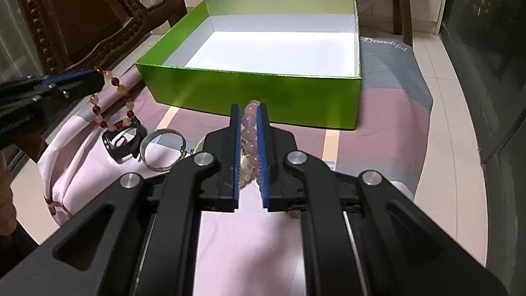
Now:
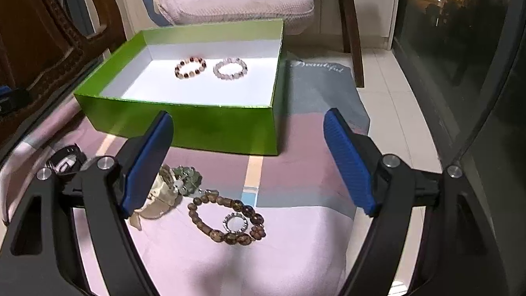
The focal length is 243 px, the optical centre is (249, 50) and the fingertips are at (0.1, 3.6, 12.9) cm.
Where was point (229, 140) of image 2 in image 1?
[304, 112]
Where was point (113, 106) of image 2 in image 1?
[177, 76]
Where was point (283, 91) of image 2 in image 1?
[360, 64]
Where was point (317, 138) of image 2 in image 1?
[389, 113]
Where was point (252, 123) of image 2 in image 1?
[331, 94]
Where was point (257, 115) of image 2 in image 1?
[340, 86]
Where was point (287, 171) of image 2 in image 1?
[364, 144]
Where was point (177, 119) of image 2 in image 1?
[246, 88]
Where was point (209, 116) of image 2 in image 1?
[284, 86]
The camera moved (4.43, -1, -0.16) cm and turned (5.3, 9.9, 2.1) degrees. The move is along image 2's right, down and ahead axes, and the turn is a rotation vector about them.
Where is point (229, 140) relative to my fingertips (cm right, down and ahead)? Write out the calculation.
In image 1: (304, 112)
Lens distortion: too large to triangulate
Estimated depth ≈ 24.3 cm
Right of the camera ≈ -2.1 cm
Down from the camera ≈ 9.5 cm
Offset = (right, down, depth) - fingertips = (-2.1, 9.5, 24.3) - (0.1, 3.6, 12.9) = (-2.2, 5.9, 11.4) cm
Between the fingers? no
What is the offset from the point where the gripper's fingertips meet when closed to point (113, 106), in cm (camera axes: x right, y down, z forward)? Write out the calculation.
In image 1: (177, 76)
Lens distortion: too large to triangulate
Estimated depth ≈ 25.5 cm
Right of the camera ≈ -16.5 cm
Down from the camera ≈ 6.8 cm
Offset = (right, down, depth) - fingertips = (-16.5, 6.8, 25.5) - (0.1, 3.6, 12.9) = (-16.6, 3.2, 12.6) cm
Between the fingers? no
